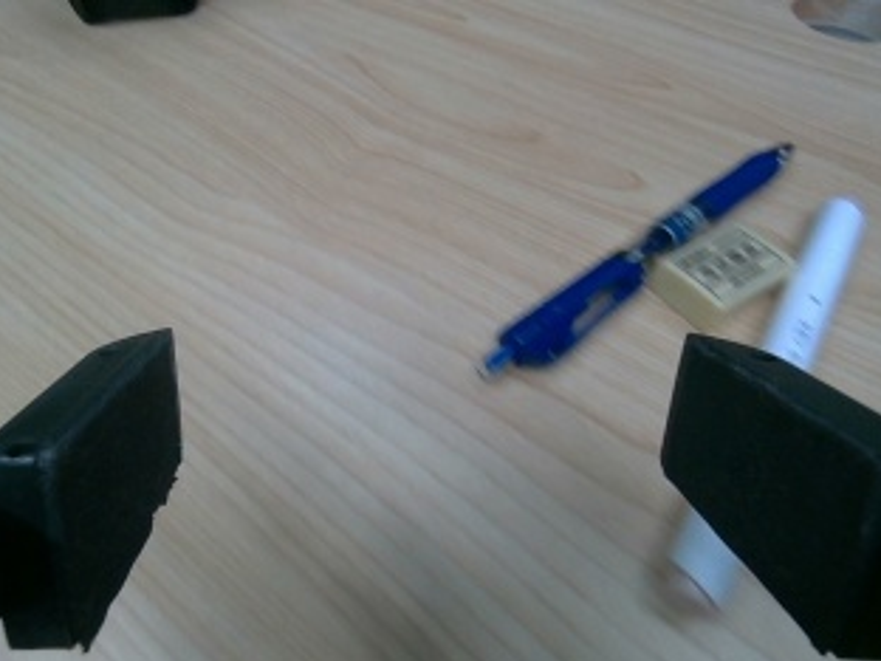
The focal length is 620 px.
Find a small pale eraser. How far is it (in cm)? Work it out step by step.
Location: (729, 264)
Opposite edges: (667, 304), (767, 240)
Span in pixels = sqrt((767 - 667)**2 + (304 - 240)**2) = 119 px
Real span ~ 3.5 cm
Depth = focal length * real span / span in pixels = 620 * 3.5 / 119 = 18.2 cm
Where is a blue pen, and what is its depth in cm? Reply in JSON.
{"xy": [543, 334], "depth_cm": 16.8}
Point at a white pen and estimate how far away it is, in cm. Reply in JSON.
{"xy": [704, 560], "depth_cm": 12.9}
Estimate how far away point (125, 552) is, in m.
0.076
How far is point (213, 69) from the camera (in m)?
0.270
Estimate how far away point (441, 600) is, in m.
0.137
